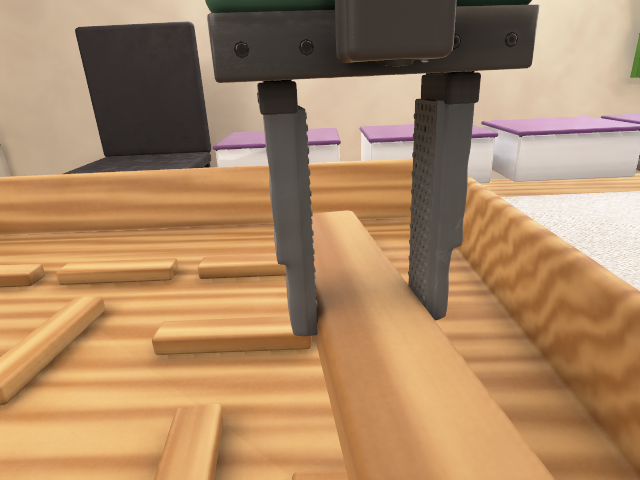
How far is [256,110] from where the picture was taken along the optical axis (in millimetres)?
2354

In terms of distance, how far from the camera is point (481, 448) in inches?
4.50

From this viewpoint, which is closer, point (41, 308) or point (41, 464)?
point (41, 464)

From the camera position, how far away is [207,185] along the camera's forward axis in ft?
2.639

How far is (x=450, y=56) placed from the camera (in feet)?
0.467

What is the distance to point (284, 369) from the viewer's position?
0.418m

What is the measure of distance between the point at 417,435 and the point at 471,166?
1.064 meters

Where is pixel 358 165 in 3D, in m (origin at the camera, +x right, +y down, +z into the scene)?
(0.073, -0.142, 0.792)

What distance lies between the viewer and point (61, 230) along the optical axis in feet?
2.749

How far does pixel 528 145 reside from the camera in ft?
3.499

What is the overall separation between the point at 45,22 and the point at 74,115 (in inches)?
18.62

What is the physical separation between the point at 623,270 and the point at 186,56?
174.7cm

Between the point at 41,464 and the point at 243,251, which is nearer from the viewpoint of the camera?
the point at 41,464

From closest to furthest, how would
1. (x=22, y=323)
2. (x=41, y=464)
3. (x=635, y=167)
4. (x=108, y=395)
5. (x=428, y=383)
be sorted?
(x=428, y=383)
(x=41, y=464)
(x=108, y=395)
(x=22, y=323)
(x=635, y=167)

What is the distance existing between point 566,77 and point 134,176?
2405mm

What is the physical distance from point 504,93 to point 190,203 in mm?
2117

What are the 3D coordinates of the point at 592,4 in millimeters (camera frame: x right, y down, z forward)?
(1418, -1225, 2164)

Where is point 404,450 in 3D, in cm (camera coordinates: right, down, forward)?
(2.3, 5.8, 11.5)

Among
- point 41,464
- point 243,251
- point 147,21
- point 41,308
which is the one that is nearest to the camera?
point 41,464

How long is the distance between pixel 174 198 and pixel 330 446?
24.29 inches

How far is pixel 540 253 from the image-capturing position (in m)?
0.414

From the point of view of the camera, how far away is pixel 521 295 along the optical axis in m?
0.458

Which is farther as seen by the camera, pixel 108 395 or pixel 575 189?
pixel 575 189
